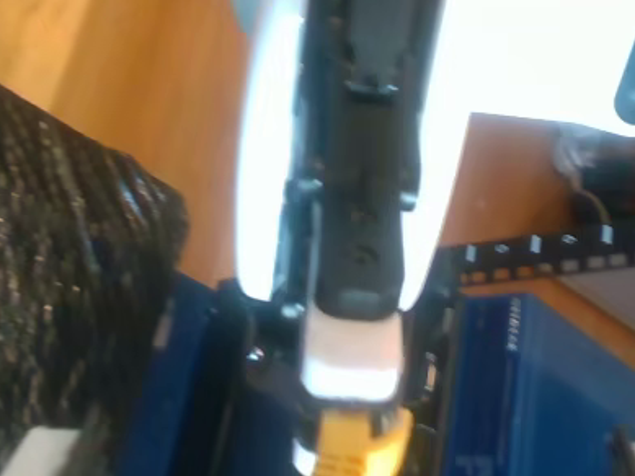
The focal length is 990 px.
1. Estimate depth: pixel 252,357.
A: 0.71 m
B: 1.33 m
A
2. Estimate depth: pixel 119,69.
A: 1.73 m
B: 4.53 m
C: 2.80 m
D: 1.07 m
A
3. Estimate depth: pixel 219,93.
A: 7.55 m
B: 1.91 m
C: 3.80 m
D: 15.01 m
B
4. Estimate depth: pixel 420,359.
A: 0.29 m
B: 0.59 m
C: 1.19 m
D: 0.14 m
B
